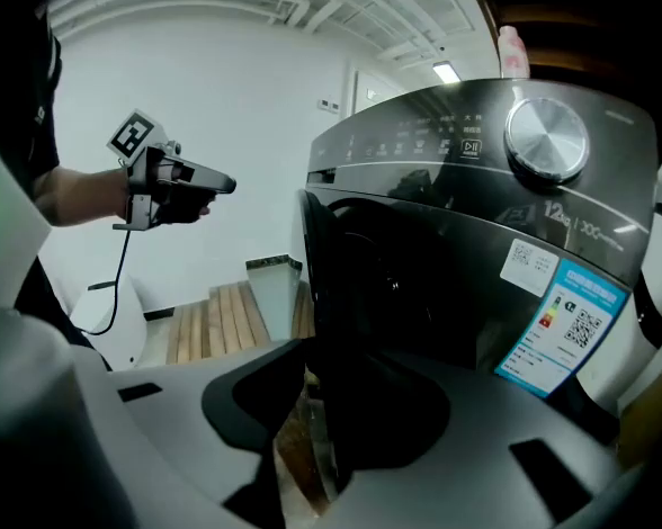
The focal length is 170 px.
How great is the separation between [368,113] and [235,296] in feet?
4.561

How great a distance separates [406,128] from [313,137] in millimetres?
1469

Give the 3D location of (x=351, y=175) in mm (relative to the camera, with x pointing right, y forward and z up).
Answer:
(33, 245, 140)

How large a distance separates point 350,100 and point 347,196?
1.754m

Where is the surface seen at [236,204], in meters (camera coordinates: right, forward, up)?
(-0.727, 1.165, 0.463)

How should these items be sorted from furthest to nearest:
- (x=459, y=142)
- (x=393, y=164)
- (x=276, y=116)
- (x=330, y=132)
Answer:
(x=276, y=116), (x=330, y=132), (x=393, y=164), (x=459, y=142)

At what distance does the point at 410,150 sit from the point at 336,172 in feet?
0.532

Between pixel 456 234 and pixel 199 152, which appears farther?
pixel 199 152

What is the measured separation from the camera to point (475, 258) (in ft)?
0.387

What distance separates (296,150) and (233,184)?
133.0 cm

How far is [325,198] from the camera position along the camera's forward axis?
0.331 meters

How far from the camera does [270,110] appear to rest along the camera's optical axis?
978 millimetres

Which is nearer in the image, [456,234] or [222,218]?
[456,234]

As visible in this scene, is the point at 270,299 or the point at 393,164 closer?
the point at 393,164

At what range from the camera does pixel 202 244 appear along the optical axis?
1.123 m

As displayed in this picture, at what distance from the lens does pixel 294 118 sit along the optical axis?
3.595 ft

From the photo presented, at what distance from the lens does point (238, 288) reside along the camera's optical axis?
1.314 m

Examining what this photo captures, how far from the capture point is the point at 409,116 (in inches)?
5.53

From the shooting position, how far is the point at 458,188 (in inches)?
4.73

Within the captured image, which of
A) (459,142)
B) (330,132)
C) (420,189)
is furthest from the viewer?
(330,132)

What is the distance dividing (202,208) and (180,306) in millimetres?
1470

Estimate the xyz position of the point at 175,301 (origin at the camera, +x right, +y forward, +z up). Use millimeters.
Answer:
(-1324, 1125, -323)

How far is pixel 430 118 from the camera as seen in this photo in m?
0.122
